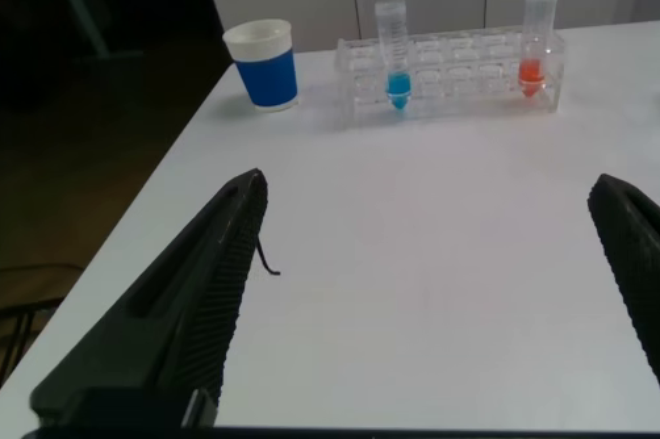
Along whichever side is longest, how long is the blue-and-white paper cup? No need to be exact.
4 in.
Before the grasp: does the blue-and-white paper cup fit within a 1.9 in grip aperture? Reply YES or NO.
NO.
